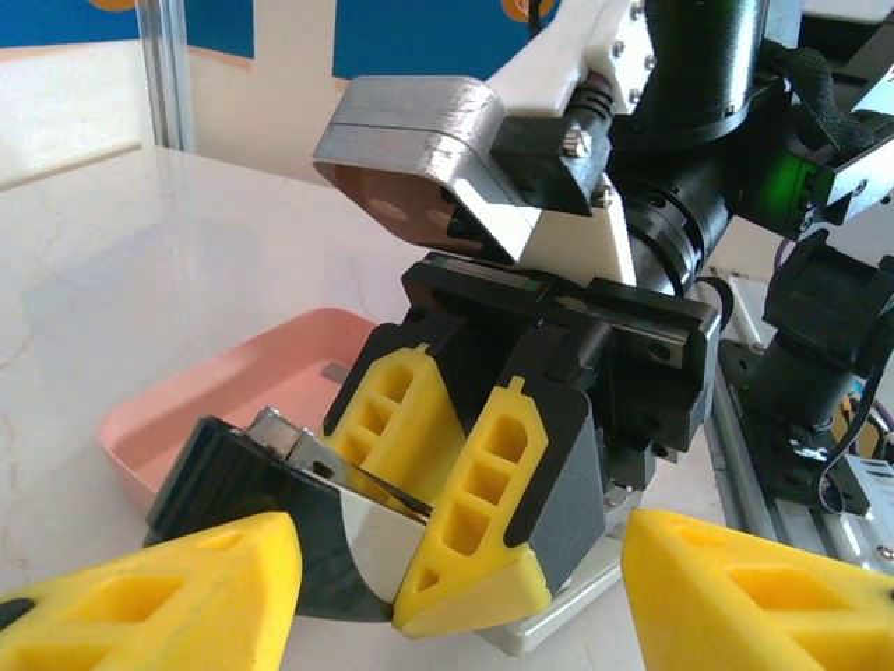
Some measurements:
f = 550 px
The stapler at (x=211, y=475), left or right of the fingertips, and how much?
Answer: 0.040 meters left
